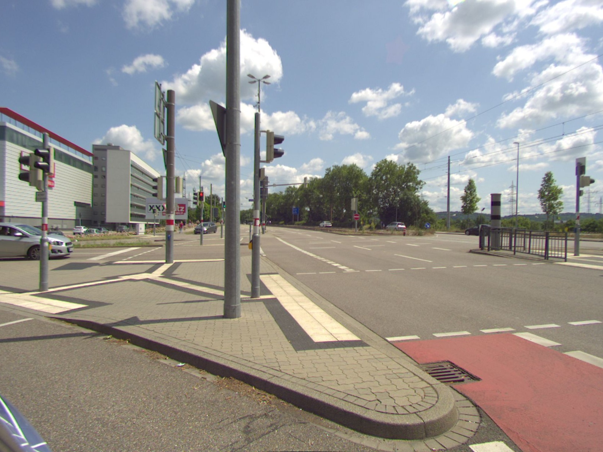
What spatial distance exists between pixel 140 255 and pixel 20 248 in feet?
14.7

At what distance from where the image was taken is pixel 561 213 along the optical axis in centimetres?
4682

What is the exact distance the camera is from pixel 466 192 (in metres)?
58.8

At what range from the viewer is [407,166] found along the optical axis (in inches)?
3043

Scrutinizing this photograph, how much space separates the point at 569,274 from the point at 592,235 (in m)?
40.3

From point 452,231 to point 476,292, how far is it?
5744 cm

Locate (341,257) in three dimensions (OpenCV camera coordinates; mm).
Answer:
(1699, 1282, 15785)

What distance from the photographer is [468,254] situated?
16.4 m

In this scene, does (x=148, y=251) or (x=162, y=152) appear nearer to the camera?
(x=162, y=152)

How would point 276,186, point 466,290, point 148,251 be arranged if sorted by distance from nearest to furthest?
1. point 466,290
2. point 148,251
3. point 276,186

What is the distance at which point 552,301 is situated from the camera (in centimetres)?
663

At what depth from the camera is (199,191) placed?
75.5 ft

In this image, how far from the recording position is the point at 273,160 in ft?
23.6

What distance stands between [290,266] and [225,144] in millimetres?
7502

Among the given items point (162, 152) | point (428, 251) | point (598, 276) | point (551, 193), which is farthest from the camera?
point (551, 193)

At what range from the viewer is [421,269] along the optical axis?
11.2 m

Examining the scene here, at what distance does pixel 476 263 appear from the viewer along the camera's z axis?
12.5 m

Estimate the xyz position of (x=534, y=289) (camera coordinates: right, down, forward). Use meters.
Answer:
(4.84, 1.27, 7.73)

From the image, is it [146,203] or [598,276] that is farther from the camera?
[146,203]

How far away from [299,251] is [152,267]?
25.1ft

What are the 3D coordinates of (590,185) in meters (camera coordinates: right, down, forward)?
(10.89, -1.48, 14.00)

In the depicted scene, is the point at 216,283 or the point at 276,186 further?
the point at 276,186

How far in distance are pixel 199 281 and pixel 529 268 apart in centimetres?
950
